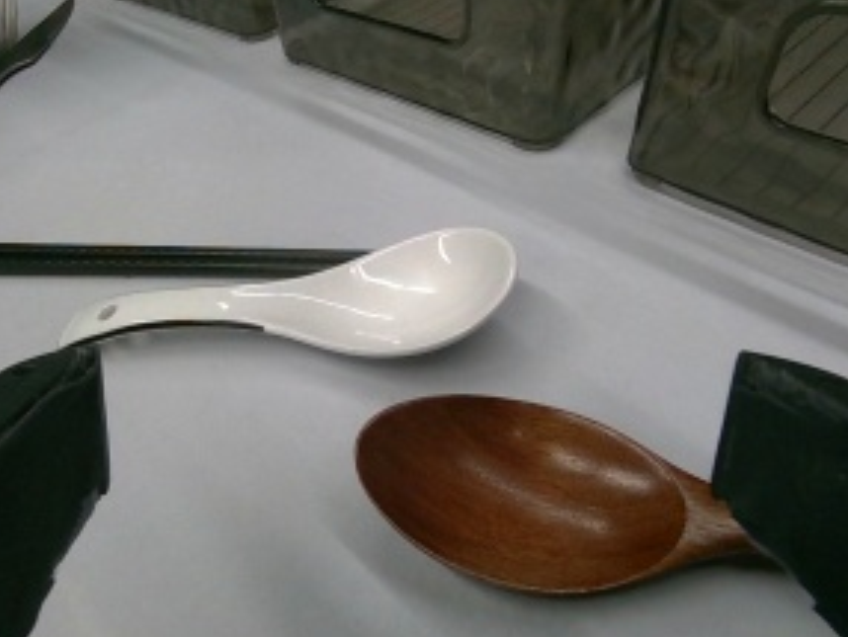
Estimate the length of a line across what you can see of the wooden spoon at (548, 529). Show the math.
Real span ~ 3.8 cm
Endpoints: (534, 595), (574, 415)
Span in pixels = sqrt((574 - 534)**2 + (595 - 415)**2) = 184 px
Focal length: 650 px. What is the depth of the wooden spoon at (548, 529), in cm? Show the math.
Distance = focal length * real span / span in pixels = 650 * 3.8 / 184 = 13.4 cm
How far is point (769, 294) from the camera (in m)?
0.168
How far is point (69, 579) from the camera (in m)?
0.143
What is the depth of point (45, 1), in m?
0.423
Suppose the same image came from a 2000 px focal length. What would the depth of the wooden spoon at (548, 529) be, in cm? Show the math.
Distance = focal length * real span / span in pixels = 2000 * 3.8 / 184 = 41.3 cm
